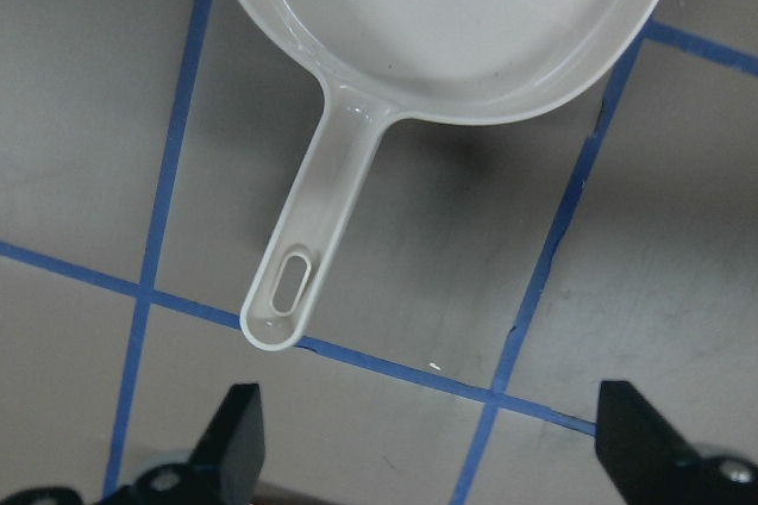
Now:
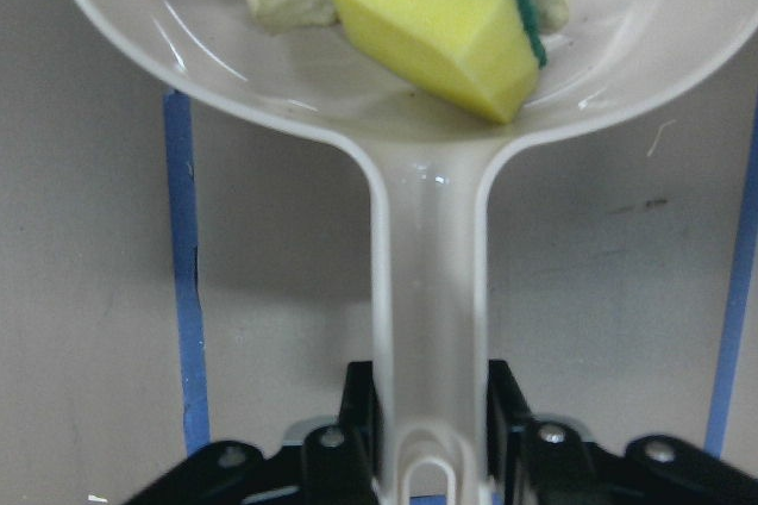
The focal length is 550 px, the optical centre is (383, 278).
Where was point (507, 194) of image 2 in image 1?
out of view
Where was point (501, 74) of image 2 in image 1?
out of view
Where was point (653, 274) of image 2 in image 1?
out of view
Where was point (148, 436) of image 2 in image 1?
[479, 338]
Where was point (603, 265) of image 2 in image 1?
out of view
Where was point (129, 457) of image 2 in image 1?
[463, 347]
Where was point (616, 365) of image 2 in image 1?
out of view
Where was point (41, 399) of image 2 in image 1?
[427, 295]
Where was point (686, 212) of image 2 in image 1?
out of view
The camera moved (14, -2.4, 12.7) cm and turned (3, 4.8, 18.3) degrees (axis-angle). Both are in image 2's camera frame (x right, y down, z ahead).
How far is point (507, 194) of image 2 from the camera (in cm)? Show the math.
Match in image 1: out of view, so can't triangulate
Depth ≈ 22.9 cm
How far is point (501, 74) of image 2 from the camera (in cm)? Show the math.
Match in image 1: out of view, so can't triangulate
Depth ≈ 16.4 cm
